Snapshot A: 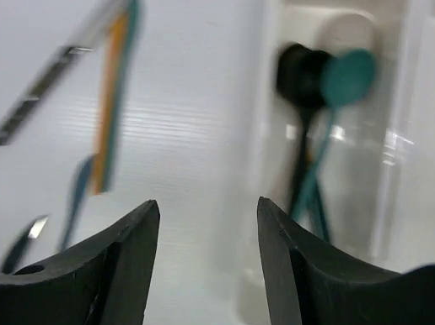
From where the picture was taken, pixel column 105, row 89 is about 30.0 cm away.
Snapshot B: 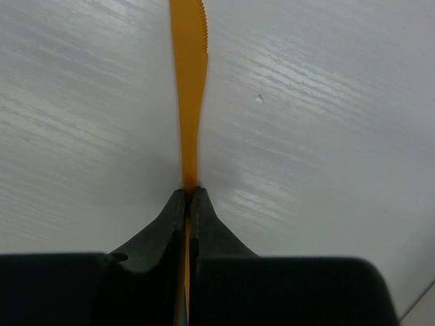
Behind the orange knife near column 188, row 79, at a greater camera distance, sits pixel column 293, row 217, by 3.3 cm.
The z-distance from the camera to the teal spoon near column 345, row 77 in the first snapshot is 24.5 cm.
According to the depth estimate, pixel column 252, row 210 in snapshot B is 15.9 cm from the camera.
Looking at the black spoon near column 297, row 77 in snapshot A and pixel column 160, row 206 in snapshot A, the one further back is pixel column 160, row 206 in snapshot A.
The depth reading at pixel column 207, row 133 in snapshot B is 14.1 cm.
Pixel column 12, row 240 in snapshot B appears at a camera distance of 15.1 cm.
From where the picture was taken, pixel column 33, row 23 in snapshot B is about 11.6 cm away.
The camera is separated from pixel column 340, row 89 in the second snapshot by 14.0 cm.
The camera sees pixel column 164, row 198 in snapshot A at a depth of 30.0 cm.
